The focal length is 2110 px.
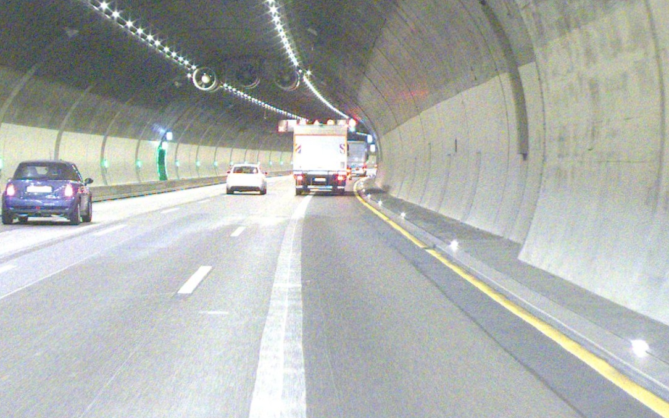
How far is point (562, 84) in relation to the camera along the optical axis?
29327mm

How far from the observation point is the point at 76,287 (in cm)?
2408

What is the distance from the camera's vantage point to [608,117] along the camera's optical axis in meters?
25.2

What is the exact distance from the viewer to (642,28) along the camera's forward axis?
71.4ft

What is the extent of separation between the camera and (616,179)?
24.3 m

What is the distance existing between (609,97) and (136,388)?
39.8ft

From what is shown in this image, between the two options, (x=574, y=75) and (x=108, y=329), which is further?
(x=574, y=75)

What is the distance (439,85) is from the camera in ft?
207

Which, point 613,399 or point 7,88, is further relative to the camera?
point 7,88

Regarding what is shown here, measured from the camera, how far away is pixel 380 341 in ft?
58.0

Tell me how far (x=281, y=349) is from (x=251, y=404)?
12.4 feet

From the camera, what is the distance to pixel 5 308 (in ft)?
67.8

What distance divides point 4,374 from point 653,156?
29.4 feet

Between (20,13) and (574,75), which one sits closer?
(574,75)

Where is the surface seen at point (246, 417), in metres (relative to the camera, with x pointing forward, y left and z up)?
(12.44, 0.52, -1.21)

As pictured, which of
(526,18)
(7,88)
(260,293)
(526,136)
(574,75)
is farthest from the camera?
(7,88)

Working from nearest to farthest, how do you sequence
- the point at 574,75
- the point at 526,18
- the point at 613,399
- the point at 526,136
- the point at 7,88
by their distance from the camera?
the point at 613,399, the point at 574,75, the point at 526,18, the point at 526,136, the point at 7,88

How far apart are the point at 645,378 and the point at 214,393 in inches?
122

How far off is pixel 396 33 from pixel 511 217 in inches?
1018

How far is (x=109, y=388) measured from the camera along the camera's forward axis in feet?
45.8

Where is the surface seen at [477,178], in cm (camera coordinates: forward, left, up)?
(5222, -354, 75)

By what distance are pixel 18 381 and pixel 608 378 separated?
4.07 m

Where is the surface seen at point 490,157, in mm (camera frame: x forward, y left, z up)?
(48455, -3583, 1170)
